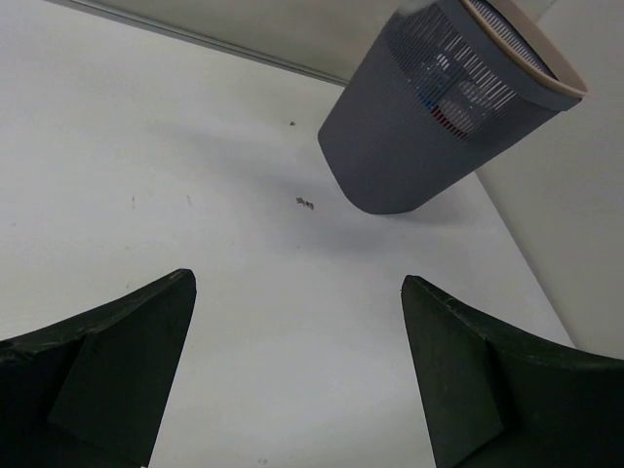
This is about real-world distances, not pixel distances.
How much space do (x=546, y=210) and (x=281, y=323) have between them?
68.5 cm

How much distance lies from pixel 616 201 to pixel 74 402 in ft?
2.987

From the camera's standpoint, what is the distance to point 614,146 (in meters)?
0.728

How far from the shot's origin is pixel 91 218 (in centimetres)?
38.9

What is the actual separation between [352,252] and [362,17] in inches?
18.80

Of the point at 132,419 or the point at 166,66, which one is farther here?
the point at 166,66

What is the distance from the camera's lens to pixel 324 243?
54.5 cm

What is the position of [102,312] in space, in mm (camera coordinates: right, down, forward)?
(-53, 19, 97)

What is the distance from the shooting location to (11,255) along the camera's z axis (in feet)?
1.100

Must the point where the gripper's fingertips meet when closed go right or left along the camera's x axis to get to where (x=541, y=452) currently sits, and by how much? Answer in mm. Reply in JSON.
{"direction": "right", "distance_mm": 45}

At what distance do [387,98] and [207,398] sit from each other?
1.386 feet

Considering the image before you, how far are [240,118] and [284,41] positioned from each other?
24.8 cm

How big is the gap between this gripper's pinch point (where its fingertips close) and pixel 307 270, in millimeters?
355

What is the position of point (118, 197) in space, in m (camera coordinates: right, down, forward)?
(-0.212, -0.044, 0.416)

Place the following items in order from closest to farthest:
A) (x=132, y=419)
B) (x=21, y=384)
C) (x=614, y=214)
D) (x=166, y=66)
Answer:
(x=21, y=384) < (x=132, y=419) < (x=166, y=66) < (x=614, y=214)

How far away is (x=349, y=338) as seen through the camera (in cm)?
48.3

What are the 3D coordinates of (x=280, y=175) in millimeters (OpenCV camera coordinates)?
(-47, -93, 569)

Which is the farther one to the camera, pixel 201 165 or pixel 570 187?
pixel 570 187

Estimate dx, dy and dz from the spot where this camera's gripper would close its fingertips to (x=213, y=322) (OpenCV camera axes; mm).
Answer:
(-98, 72, 252)

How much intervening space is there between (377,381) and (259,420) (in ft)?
0.536

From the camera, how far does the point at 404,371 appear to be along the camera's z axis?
1.643 feet

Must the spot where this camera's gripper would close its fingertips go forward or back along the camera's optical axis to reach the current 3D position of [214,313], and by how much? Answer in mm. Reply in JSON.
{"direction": "forward", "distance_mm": 258}

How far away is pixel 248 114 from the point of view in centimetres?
60.2

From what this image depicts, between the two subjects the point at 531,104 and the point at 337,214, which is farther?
the point at 337,214

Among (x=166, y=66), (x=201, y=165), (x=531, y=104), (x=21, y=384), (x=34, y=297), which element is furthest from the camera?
(x=166, y=66)

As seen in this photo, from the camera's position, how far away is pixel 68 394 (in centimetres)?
7.4

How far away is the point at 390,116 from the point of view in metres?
0.517
